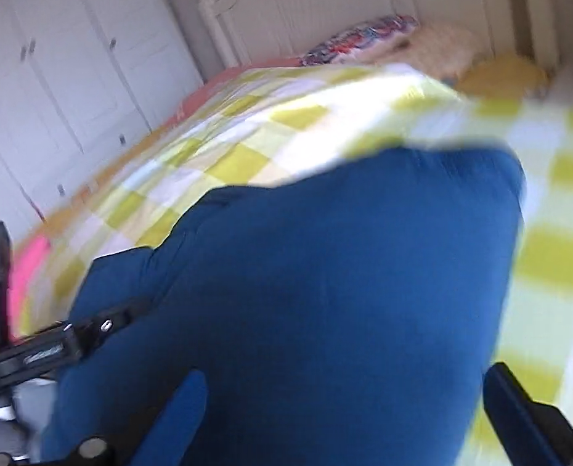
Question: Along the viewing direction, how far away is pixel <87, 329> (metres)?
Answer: Approximately 0.213 metres.

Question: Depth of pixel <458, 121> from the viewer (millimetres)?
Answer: Approximately 406 millimetres.

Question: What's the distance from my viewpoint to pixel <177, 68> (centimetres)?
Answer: Approximately 193.0 centimetres.

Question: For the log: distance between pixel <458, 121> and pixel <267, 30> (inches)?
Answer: Approximately 54.7 inches.

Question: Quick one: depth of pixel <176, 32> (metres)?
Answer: Approximately 1.856 metres.

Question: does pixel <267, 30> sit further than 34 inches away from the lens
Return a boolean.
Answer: True

